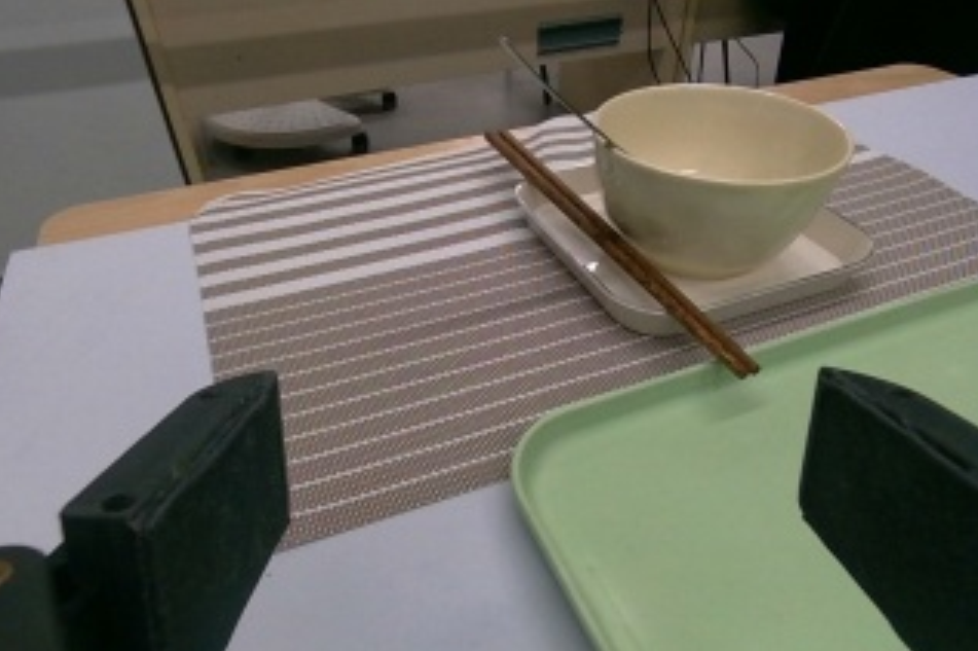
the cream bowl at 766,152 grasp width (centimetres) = 10.0
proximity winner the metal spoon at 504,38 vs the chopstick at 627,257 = chopstick
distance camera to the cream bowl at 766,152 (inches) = 14.0
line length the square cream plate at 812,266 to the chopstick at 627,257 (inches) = 4.2
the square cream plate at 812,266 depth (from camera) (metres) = 0.343
